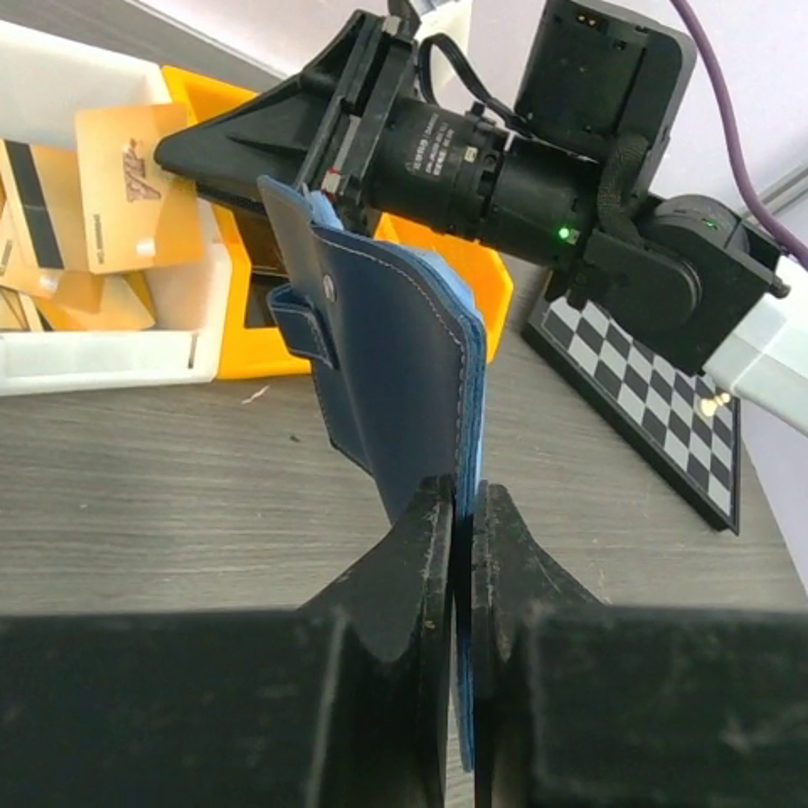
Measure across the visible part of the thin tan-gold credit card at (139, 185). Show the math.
Real size: about 8.2 cm
Edge pixels: (133, 106), (146, 268)
Size in the image = sqrt((146 - 133)^2 + (268 - 106)^2) = 163 px
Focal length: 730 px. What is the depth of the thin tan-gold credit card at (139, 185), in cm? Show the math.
Depth = focal length * real size / size in the image = 730 * 8.2 / 163 = 36.7 cm
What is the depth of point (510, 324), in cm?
68.1
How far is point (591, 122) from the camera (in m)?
0.31
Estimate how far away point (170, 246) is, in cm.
35.1
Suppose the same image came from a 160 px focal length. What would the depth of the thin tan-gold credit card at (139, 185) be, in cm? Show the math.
Depth = focal length * real size / size in the image = 160 * 8.2 / 163 = 8.0 cm
